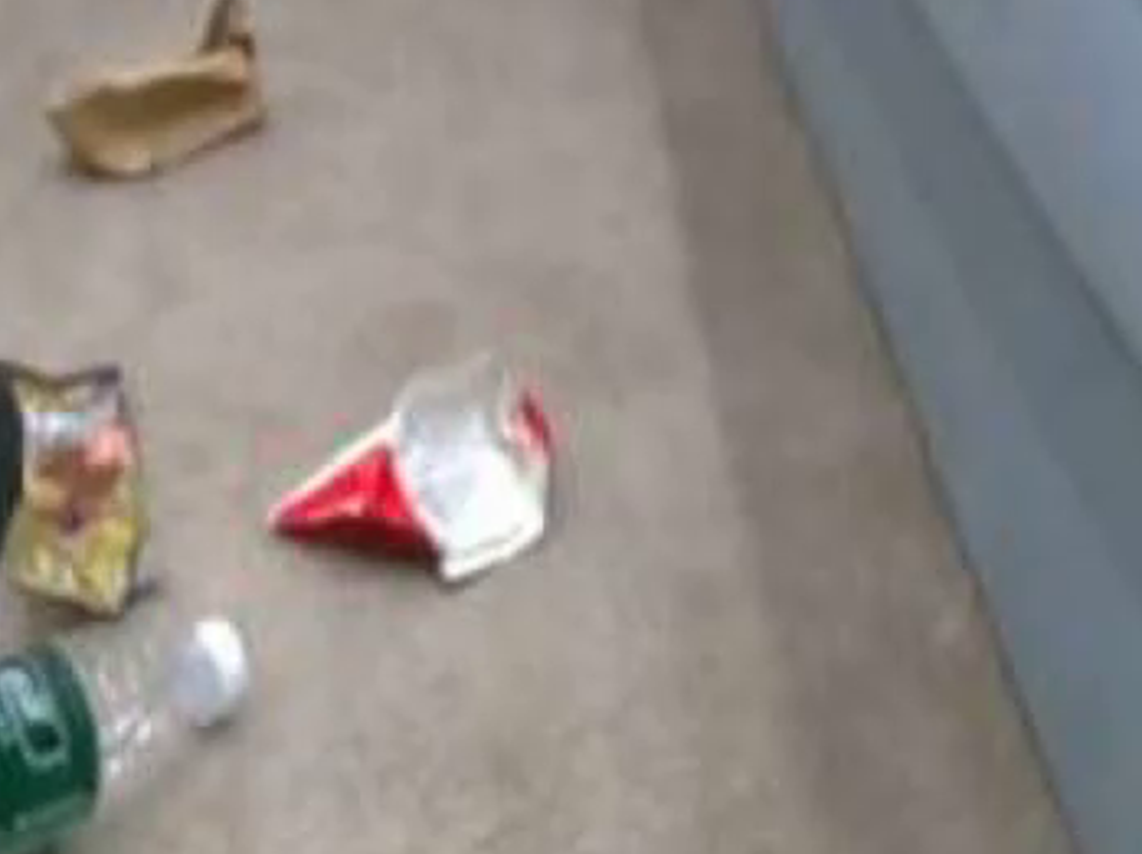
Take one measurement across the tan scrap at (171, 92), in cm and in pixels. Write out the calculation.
Actual span ≈ 16.1 cm
Opposite edges: (62, 145), (257, 52)
Span in pixels = √((257 - 62)² + (145 - 52)²) = 216 px
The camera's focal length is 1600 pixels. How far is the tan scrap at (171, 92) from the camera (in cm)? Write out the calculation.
Depth = focal length × actual span / span in pixels = 1600 × 16.1 / 216 = 119.3 cm
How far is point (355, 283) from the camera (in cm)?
106.7
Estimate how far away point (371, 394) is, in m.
0.96
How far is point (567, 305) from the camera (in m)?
1.07
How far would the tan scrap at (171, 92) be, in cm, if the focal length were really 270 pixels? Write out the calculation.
Depth = focal length × actual span / span in pixels = 270 × 16.1 / 216 = 20.1 cm
